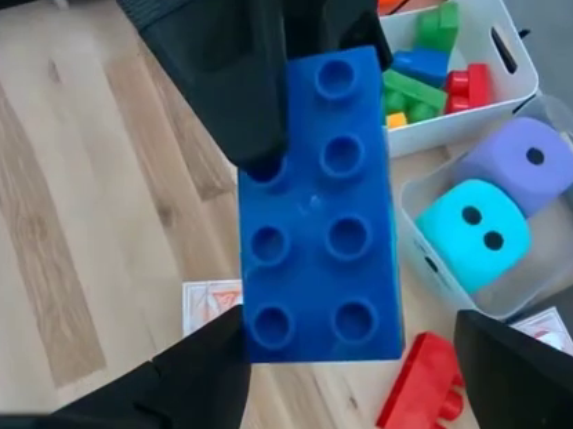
Comparing the blue brick at 321,206 with the purple die at 521,157, the object closer to the gripper's fingertips is the blue brick.
The white bin at 438,68 is out of line with the gripper, and to fix that it must be moved in the image to the left.
With respect to the red brick at 424,392, the fingertips show up on the left side of the frame.
Shifting the red brick at 424,392 onto where the teal die at 472,233 is means going, along the camera's axes, 0.04 m to the right, 0.14 m up and 0.02 m back.
For the purple die at 521,157 versus the white bin at 438,68 in the camera frame, the vertical direction is down.
In distance from the camera, the white bin at 438,68 compared with the blue brick at 321,206 is farther.
